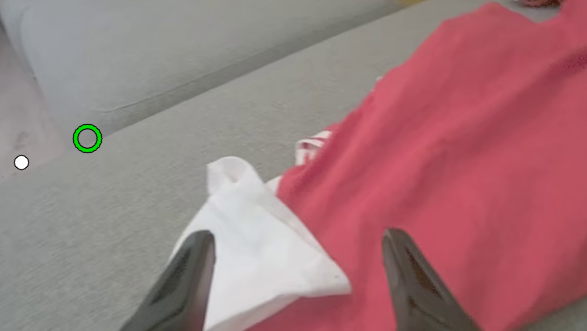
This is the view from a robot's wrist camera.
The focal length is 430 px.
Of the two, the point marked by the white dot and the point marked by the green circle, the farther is the point marked by the white dot.
